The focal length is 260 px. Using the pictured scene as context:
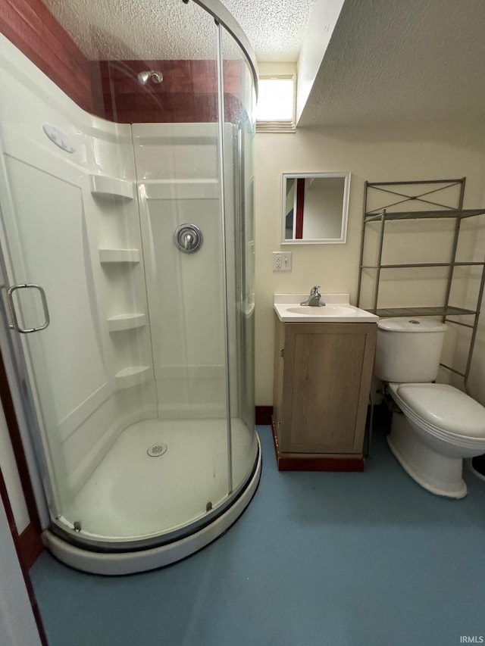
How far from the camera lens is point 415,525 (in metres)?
1.13

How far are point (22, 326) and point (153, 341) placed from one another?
2.36ft

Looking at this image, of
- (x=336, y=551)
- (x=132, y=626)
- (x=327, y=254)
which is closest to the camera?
(x=132, y=626)

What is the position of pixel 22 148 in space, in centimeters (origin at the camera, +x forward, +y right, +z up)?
(89, -76, 61)

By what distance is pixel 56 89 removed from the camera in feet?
3.43

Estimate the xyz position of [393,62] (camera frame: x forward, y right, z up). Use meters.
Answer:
(1.02, 0.60, 1.04)

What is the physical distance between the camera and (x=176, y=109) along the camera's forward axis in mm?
1342

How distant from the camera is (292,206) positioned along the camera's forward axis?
1.57m

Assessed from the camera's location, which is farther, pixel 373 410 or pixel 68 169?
pixel 373 410

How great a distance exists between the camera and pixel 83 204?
123 cm

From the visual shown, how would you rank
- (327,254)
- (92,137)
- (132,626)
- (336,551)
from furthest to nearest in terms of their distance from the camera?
(327,254)
(92,137)
(336,551)
(132,626)

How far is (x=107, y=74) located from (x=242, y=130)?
2.30ft

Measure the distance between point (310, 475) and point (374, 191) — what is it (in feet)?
5.52

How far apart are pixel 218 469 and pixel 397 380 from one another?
112 centimetres

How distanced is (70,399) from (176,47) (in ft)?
5.56

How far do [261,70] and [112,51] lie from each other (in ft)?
2.52

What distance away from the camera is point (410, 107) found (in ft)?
4.24

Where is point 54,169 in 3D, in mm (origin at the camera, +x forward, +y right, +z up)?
(1040, -759, 623)

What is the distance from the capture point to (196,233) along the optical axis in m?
1.47

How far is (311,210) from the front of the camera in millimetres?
1574

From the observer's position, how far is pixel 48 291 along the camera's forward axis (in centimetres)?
103

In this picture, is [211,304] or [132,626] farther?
[211,304]
